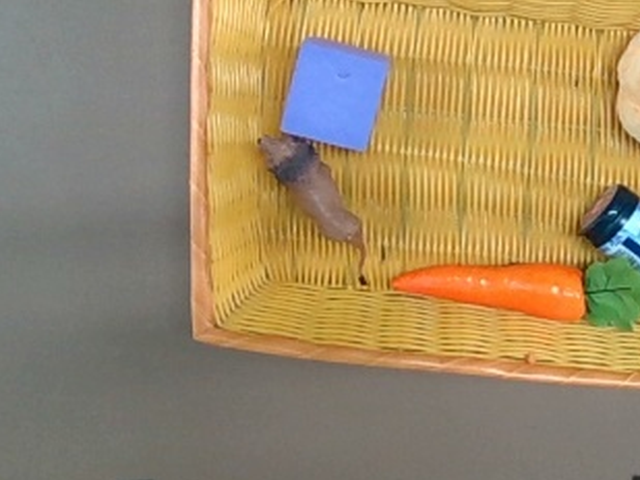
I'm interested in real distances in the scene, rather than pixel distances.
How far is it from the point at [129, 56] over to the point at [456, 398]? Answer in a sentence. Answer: It's about 35.9 cm.
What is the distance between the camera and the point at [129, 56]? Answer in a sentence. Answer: I'd estimate 61.9 cm.
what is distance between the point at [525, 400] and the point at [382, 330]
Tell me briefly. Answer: Looks like 13.5 cm.
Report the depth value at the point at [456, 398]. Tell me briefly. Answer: 62.5 cm or so.
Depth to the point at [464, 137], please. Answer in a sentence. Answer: It's 58.3 cm away.
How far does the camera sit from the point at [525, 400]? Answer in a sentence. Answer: The point at [525, 400] sits about 61.6 cm away.
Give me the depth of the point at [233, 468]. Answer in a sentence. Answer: It's about 66.6 cm away.
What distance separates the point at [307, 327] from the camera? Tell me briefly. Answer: Roughly 58.1 cm.
